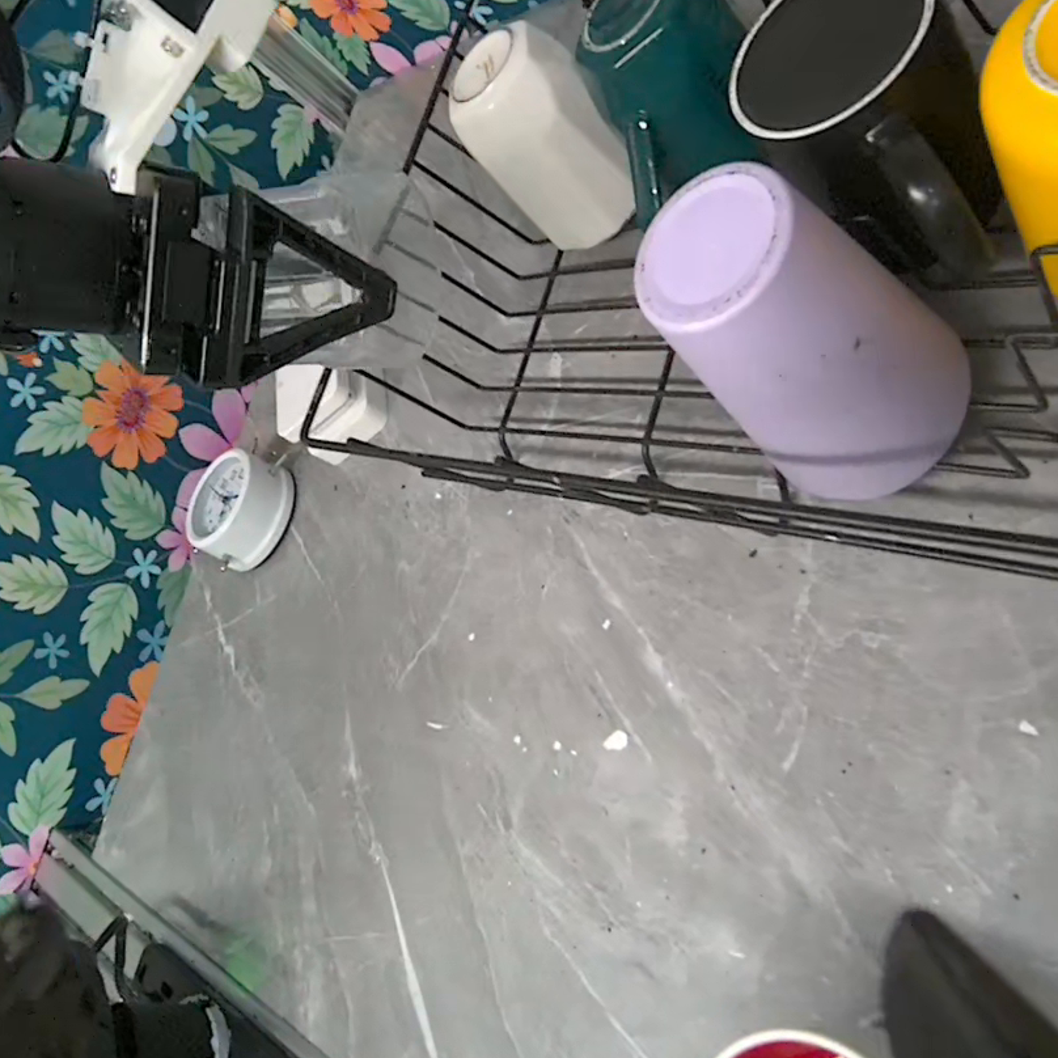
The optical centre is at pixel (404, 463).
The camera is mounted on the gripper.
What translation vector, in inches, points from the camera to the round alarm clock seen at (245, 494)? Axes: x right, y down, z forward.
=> -6.9, 1.1, 26.9
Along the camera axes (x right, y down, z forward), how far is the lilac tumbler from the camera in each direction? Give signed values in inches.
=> 4.6, -1.3, 11.8
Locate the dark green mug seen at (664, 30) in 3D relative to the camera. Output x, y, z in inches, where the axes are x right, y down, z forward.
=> 3.3, -7.0, 15.5
